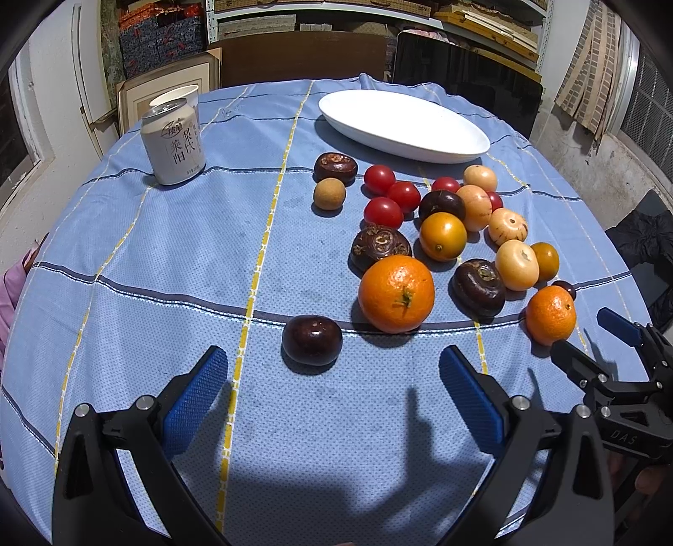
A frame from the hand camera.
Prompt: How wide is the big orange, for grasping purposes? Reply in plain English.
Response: The width across the big orange works out to 0.045m.

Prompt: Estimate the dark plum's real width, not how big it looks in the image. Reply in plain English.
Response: The dark plum measures 0.032m across.

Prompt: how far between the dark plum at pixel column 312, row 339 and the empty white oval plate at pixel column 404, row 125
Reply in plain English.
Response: A string stretched from the dark plum to the empty white oval plate would measure 0.372m.

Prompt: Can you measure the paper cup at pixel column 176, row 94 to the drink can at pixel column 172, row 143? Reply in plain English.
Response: In the real scene, the paper cup and the drink can are separated by 0.135m, point to point.

